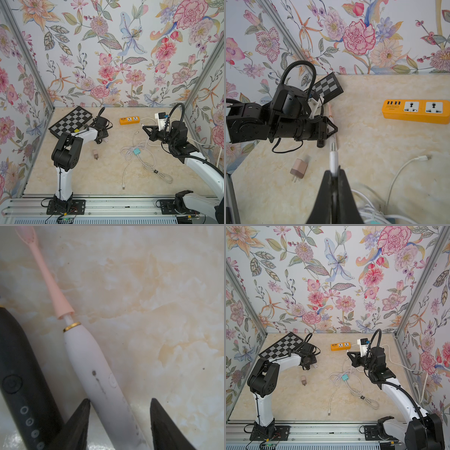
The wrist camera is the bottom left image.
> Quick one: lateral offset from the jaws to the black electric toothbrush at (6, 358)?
7.2 centimetres left, approximately.
